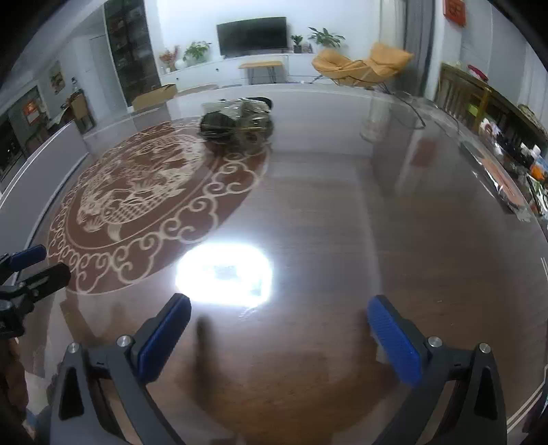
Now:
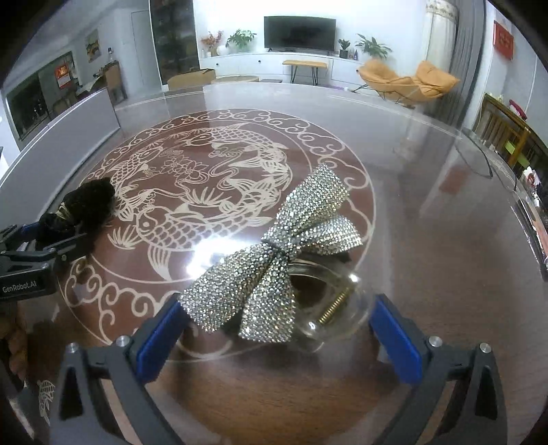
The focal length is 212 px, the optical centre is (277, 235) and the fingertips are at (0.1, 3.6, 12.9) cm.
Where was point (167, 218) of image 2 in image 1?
[121, 205]
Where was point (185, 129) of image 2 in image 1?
[138, 143]
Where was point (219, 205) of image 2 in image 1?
[153, 189]
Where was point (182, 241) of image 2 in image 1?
[128, 216]
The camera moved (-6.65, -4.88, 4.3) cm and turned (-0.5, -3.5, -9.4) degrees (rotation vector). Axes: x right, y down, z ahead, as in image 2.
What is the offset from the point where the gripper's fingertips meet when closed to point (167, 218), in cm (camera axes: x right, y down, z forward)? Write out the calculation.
In image 1: (121, 205)
Lens distortion: too large to triangulate
Estimated depth: about 15.4 cm
Right of the camera: about -8.8 cm
Down from the camera: about -1.3 cm
Offset = (right, down, depth) - fingertips = (-8.8, -1.3, 15.4) - (0.1, 3.6, 12.9) = (-8.9, -4.9, 2.5) cm
Would the fingertips close on that exact spot? no
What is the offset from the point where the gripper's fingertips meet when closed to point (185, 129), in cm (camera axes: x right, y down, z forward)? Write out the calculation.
In image 1: (138, 143)
Lens distortion: too large to triangulate
Estimated depth: about 25.1 cm
Right of the camera: about -13.0 cm
Down from the camera: about -14.8 cm
Offset = (right, down, depth) - fingertips = (-13.0, -14.8, 25.1) - (0.1, 3.6, 12.9) = (-13.1, -18.4, 12.2) cm
Would the fingertips close on that exact spot? no
